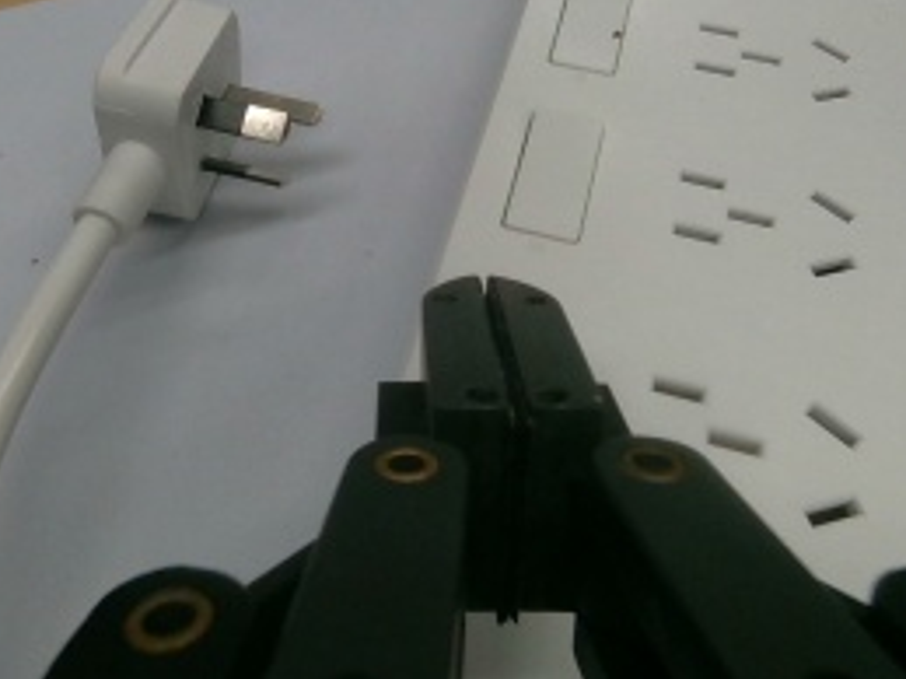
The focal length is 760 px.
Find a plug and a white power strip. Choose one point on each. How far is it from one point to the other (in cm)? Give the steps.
Plug: at (176, 103), depth ≈ 13.7 cm
White power strip: at (701, 187), depth ≈ 13.9 cm
Gap in the image plane ≈ 9.7 cm
Depth gap = 13.9 − 13.7 = 0.2 cm
Straight-line distance = √(gap in the image plane² + depth gap²) = √(9.7² + 0.2²) = 9.7 cm
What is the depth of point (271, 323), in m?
0.152
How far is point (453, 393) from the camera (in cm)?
7.9
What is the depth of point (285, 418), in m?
0.142
